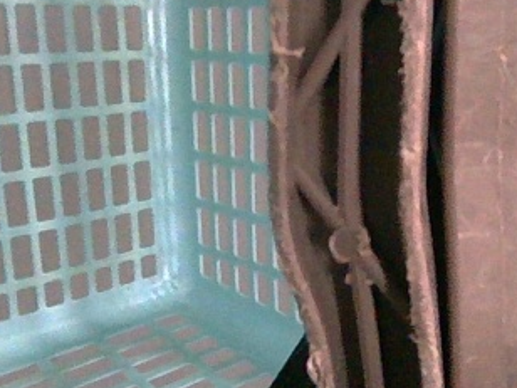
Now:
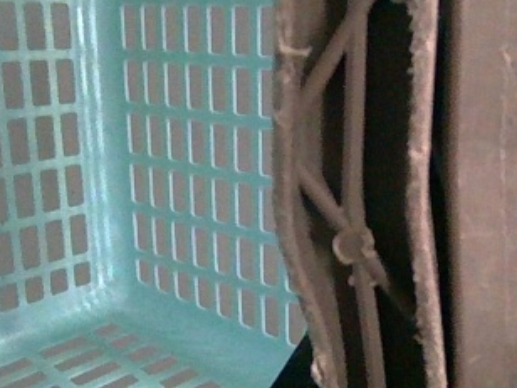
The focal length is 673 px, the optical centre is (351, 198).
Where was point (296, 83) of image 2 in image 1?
moved
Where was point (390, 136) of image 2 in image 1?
moved
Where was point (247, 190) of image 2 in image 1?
hidden
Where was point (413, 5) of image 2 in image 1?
moved
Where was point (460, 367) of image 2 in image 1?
moved
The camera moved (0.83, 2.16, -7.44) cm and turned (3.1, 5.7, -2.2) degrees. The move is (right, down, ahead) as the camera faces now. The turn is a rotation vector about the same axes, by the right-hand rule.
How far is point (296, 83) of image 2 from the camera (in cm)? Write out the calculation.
Same point in image 1: it moved, so can't triangulate
Depth ~ 7.7 cm
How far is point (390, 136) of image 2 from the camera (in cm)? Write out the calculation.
Same point in image 1: it moved, so can't triangulate
Depth ~ 7.9 cm
